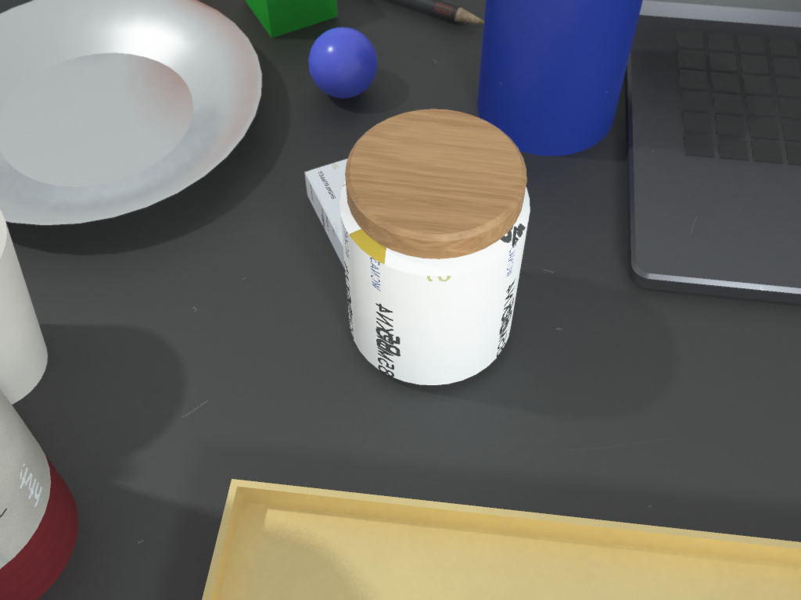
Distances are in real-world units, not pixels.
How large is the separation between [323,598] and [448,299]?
135mm

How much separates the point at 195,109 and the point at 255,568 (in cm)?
28.9

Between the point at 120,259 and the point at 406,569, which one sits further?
the point at 120,259

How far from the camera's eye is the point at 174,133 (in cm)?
54.8

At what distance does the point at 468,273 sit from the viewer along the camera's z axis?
37.6cm

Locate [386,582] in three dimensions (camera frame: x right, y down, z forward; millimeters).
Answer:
(-6, 119, 391)

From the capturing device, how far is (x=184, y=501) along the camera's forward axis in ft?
1.364

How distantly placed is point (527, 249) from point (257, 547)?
21.2cm

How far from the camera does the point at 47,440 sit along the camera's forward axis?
0.434 metres

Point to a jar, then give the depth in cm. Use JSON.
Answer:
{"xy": [432, 244], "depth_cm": 36.3}

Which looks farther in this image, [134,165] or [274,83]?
[274,83]

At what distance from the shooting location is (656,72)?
22.32 inches

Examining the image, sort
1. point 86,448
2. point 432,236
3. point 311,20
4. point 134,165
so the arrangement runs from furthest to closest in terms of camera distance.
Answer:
point 311,20 → point 134,165 → point 86,448 → point 432,236

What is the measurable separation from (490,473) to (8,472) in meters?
0.203

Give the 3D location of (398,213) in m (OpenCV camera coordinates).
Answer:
(-0.001, -0.034, 0.368)

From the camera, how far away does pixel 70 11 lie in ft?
1.954

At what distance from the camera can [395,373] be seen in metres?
0.442

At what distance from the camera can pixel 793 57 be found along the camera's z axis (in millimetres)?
575
